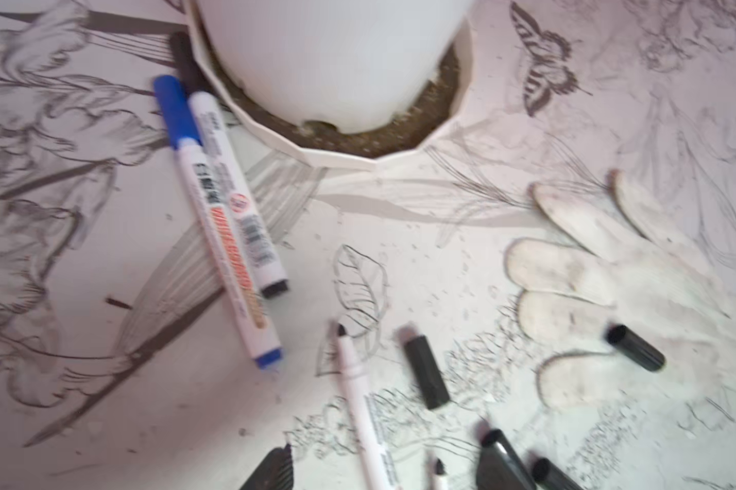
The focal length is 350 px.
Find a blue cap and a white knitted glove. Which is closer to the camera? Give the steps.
Blue cap: pixel (182, 127), depth: about 17.0 cm
White knitted glove: pixel (642, 282), depth: about 23.5 cm
Depths: 17.0 < 23.5
Closer to the camera: blue cap
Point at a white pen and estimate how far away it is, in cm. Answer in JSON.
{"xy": [377, 462], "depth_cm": 16.2}
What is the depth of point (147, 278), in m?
0.164
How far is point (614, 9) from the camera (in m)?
0.296
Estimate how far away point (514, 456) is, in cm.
18.2
